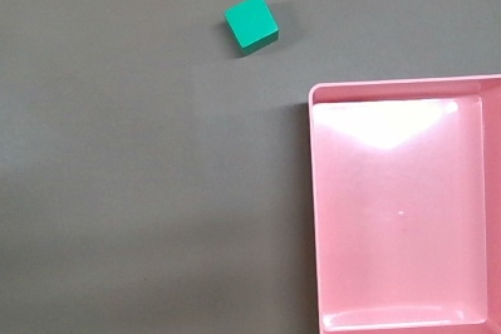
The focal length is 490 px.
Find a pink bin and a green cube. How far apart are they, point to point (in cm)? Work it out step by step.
Pink bin: at (422, 162), depth ≈ 62.6 cm
Green cube: at (253, 24), depth ≈ 57.2 cm
Difference in the image plane ≈ 27.0 cm
Depth difference = 62.6 - 57.2 = 5.4 cm
Total distance = √(difference in the image plane² + depth difference²) = √(27.0² + 5.4²) = 27.5 cm
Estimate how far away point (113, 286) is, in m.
0.642
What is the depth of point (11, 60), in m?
0.622
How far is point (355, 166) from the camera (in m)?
0.627
